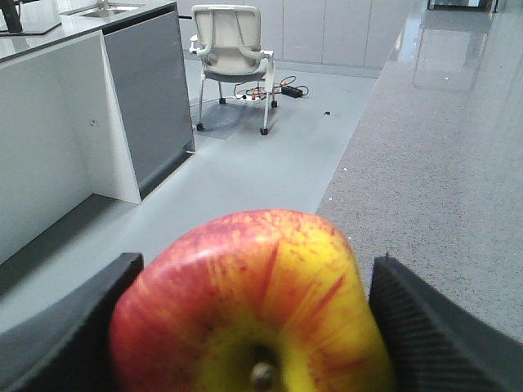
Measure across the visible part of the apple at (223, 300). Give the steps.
Real span ≈ 5.9 cm
Edges: (118, 300), (367, 300)
Span in pixels = 367 - 118 = 249 px
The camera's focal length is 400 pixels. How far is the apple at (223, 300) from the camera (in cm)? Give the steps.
Distance = focal length × real span / span in pixels = 400 × 5.9 / 249 = 9.5 cm
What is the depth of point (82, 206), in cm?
222.1
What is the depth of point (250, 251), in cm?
9.3
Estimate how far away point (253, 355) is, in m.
0.095
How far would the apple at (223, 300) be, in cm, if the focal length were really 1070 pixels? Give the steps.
Distance = focal length × real span / span in pixels = 1070 × 5.9 / 249 = 25.4 cm
